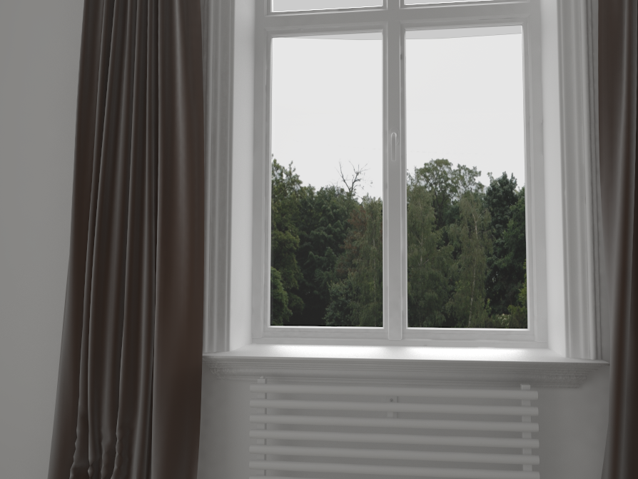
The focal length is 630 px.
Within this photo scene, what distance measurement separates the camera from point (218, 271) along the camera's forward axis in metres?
2.20

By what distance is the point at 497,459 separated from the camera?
189cm

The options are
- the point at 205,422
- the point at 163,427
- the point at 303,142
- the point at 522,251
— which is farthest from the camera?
the point at 303,142

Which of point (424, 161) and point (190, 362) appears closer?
point (190, 362)

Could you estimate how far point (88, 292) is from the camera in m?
2.11

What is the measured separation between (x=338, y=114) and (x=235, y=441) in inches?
50.5

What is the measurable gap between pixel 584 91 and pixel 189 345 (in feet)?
4.95

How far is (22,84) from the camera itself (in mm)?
2340

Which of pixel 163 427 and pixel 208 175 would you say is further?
pixel 208 175

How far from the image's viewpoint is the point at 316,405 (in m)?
1.98

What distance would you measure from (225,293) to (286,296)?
361 millimetres

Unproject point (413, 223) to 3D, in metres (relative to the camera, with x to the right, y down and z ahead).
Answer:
(0.37, -0.06, 2.44)

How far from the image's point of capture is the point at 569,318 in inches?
79.2

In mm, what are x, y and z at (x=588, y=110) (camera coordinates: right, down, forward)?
(865, -415, 2006)

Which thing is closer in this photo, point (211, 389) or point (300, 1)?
point (211, 389)

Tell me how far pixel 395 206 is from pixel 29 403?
1.49 metres

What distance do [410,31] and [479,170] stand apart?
62 cm

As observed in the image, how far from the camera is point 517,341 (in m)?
2.32

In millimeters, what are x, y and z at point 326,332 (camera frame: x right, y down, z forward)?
(29, 358, 2445)

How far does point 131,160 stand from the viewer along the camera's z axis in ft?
6.90

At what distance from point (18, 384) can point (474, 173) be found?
6.00 feet

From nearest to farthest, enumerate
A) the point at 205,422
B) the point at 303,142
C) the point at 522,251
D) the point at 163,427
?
the point at 163,427
the point at 205,422
the point at 522,251
the point at 303,142

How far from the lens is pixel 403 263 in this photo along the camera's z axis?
95.1 inches
